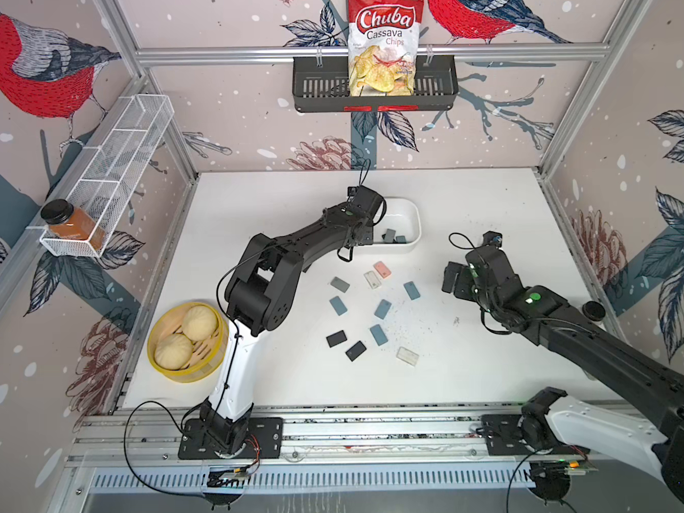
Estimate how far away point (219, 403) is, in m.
0.63
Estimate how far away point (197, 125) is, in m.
1.15
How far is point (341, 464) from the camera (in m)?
0.72
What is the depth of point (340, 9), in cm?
90.2
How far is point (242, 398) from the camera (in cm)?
63.4
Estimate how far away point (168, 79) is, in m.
1.02
